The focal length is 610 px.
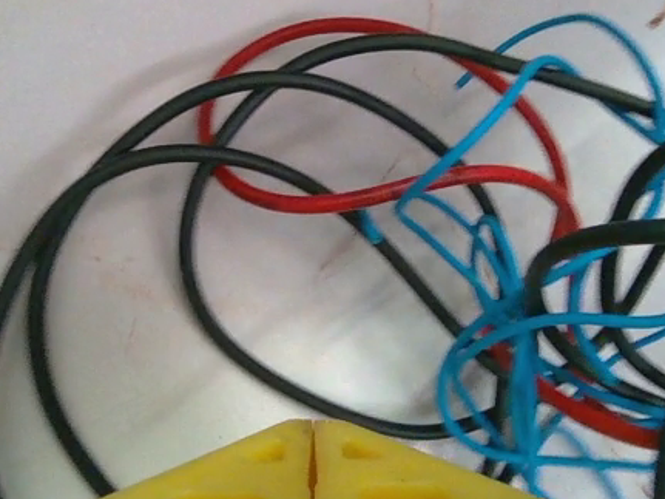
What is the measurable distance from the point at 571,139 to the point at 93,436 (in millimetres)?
137

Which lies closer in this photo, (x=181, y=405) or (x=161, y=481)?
(x=161, y=481)

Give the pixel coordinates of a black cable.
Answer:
(196, 303)

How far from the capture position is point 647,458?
0.162m

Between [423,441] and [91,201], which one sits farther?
[423,441]

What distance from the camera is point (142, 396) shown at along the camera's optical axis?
0.111 metres

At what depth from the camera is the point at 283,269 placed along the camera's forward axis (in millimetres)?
125

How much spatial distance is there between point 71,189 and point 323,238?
5.2 centimetres

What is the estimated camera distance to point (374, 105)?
131mm

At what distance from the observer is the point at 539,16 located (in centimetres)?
16.6

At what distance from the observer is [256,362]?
4.66 inches

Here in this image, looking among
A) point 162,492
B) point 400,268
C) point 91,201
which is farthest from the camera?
point 400,268

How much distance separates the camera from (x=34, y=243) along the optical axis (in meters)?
0.103

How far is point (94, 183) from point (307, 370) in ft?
0.182

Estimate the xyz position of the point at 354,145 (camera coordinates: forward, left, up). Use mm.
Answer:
(136, -5, 23)

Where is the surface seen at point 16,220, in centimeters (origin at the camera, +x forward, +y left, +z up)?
(10.5, 5.6, 0.5)

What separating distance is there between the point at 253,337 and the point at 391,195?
0.039m

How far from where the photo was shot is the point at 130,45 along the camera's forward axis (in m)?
0.117
